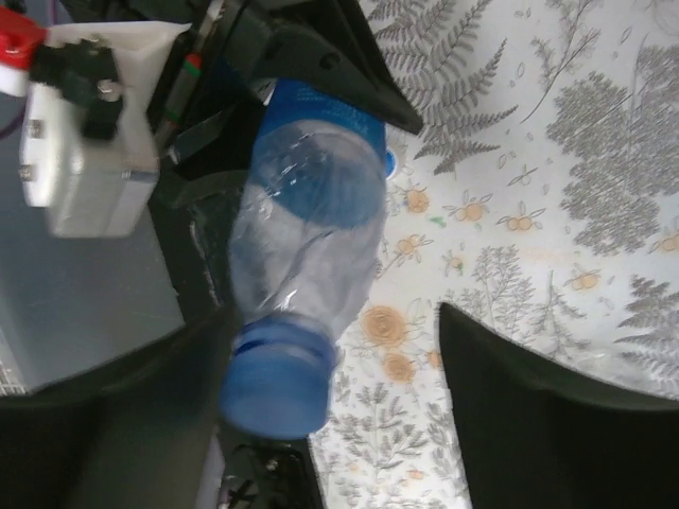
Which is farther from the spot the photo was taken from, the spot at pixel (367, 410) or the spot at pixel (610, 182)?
spot at pixel (367, 410)
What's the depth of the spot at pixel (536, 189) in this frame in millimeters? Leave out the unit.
292
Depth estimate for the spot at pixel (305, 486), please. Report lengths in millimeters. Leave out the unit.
472
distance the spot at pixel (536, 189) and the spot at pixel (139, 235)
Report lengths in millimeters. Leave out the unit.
394
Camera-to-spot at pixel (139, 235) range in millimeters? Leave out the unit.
454
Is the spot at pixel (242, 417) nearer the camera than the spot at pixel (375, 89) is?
yes
